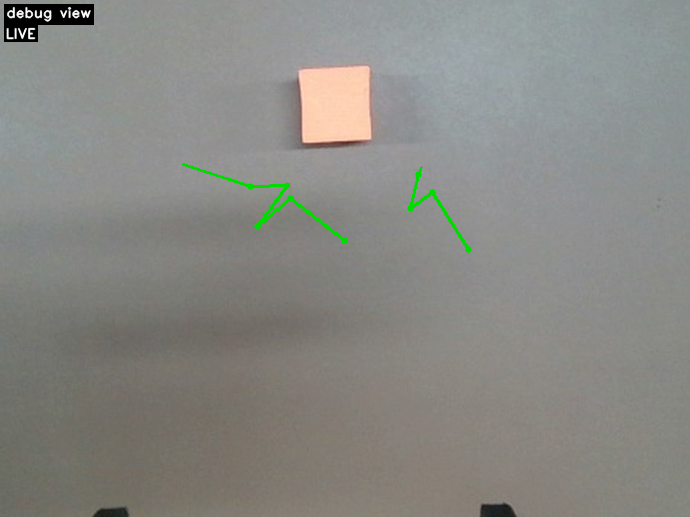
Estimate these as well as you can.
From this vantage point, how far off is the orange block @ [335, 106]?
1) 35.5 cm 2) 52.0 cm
2)
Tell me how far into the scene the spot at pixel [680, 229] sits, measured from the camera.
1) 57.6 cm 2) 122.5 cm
1)
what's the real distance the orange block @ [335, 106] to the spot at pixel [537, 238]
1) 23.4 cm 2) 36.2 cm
1)
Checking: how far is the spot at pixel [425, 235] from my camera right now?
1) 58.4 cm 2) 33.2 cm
1)
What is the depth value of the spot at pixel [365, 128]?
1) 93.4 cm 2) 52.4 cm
2)
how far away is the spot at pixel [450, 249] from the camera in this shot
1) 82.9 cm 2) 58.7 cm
2)
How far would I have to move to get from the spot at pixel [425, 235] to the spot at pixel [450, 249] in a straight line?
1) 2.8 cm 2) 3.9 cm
1)
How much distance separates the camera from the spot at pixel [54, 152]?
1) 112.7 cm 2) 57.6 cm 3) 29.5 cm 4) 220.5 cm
2)
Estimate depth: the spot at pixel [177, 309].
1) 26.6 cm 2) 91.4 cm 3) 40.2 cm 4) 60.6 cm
4)
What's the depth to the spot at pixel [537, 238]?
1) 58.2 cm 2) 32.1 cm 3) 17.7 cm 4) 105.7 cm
1)
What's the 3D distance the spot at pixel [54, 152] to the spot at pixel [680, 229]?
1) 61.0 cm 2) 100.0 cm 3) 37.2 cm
1)
